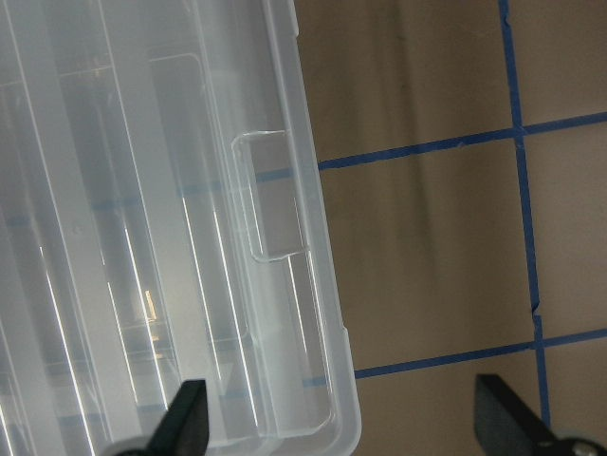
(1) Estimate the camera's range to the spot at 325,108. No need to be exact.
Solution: 18 inches from the camera.
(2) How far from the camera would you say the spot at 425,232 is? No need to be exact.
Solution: Its depth is about 19 inches.
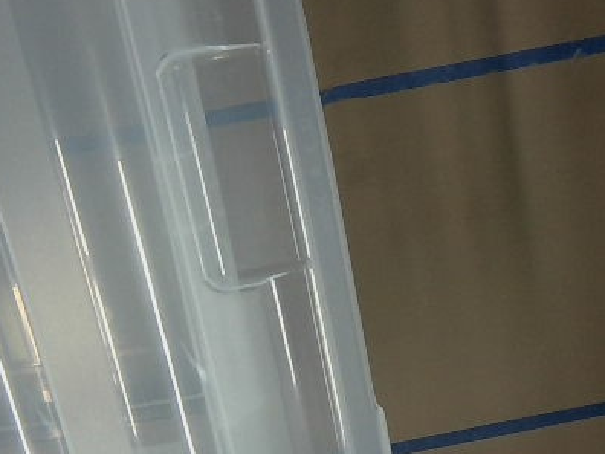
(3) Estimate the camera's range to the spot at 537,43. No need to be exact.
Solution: 16 inches from the camera.
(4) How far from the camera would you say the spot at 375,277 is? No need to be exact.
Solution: Its depth is about 18 inches.
